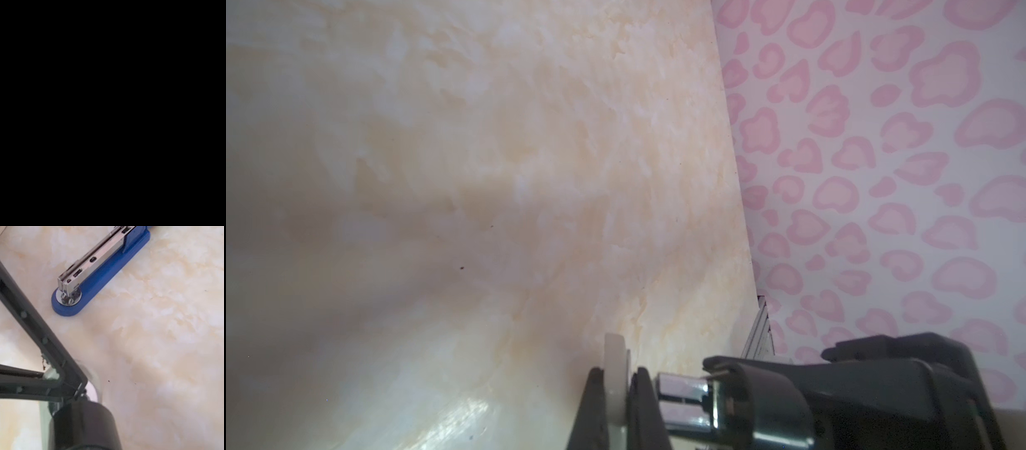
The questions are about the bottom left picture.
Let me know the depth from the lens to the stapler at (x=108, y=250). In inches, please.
Maybe 10.1in.

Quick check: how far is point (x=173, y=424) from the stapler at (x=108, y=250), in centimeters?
It's about 18.3cm.

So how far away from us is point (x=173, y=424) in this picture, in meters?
Around 0.201m.

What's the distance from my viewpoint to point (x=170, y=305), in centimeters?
About 26.1cm.

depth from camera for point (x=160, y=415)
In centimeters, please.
That's 20.3cm.

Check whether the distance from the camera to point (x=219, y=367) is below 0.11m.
No

